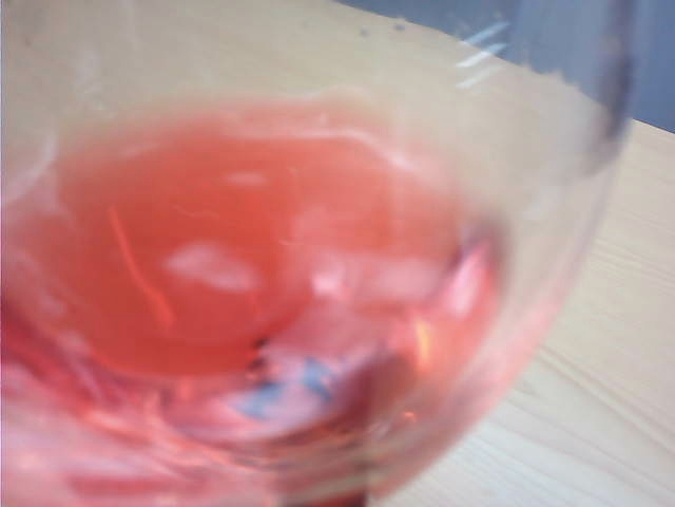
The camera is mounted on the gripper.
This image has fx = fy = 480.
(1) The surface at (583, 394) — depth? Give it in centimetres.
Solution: It's about 27.8 centimetres away.
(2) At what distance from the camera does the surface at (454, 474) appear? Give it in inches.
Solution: Approximately 9.3 inches.
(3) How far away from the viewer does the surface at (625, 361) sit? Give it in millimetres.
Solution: I'd estimate 298 millimetres.
